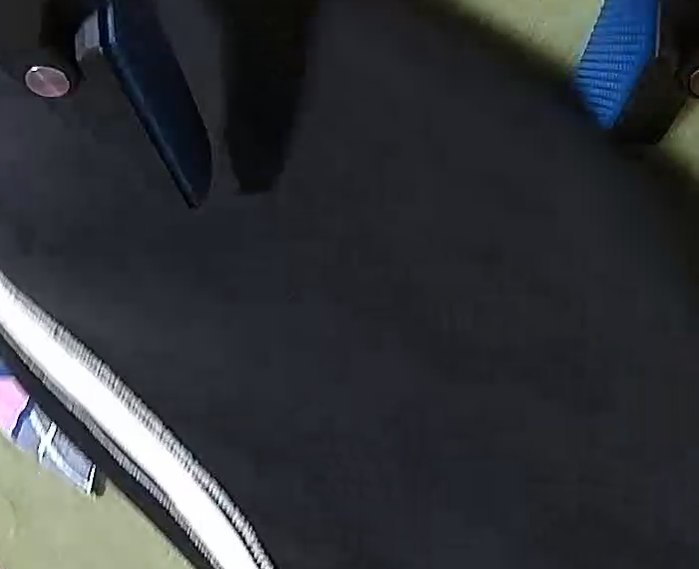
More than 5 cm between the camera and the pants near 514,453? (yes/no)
Yes.
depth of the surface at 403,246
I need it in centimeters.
11.1 cm.
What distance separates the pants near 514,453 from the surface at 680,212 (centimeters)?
5.3 cm.
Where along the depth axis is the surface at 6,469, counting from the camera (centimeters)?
47.5 cm.
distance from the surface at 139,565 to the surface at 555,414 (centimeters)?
33.0 cm.
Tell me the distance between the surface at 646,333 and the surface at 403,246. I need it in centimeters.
4.5 cm.
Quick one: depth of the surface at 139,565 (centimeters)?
34.2 cm.
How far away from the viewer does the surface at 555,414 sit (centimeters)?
10.2 cm.
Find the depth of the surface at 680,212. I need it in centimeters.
8.7 cm.
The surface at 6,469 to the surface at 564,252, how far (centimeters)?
53.9 cm.
